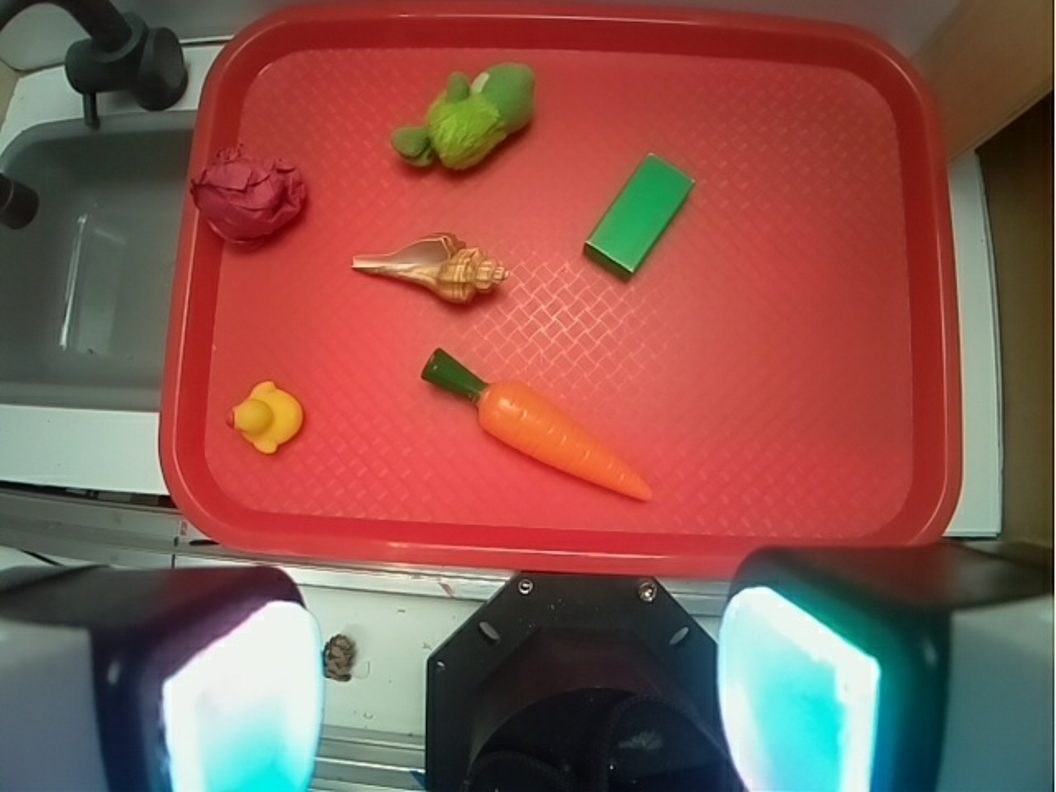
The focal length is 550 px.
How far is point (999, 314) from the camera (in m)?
0.286
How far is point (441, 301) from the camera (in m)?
0.292
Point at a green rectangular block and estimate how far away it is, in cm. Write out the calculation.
Position in the image: (641, 213)
Edge pixels: (604, 267), (673, 166)
Apparent span = √((673 − 604)² + (267 − 166)²) = 122 px
Real span ≈ 6.5 cm
Distance from the camera = focal length × real span / apparent span = 550 × 6.5 / 122 = 29.3 cm
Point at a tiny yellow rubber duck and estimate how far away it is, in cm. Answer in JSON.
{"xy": [266, 416], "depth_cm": 27.2}
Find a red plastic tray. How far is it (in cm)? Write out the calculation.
Position in the image: (891, 329)
Edge pixels: (176, 269), (952, 305)
Apparent span = √((952 − 176)² + (305 − 269)²) = 777 px
Real span ≈ 41.1 cm
Distance from the camera = focal length × real span / apparent span = 550 × 41.1 / 777 = 29.1 cm
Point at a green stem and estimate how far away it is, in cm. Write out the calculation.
Position in the image: (451, 375)
Edge pixels: (428, 362), (484, 390)
Apparent span = √((484 − 428)² + (390 − 362)²) = 63 px
Real span ≈ 3.0 cm
Distance from the camera = focal length × real span / apparent span = 550 × 3.0 / 63 = 26.2 cm
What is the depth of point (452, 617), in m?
0.284
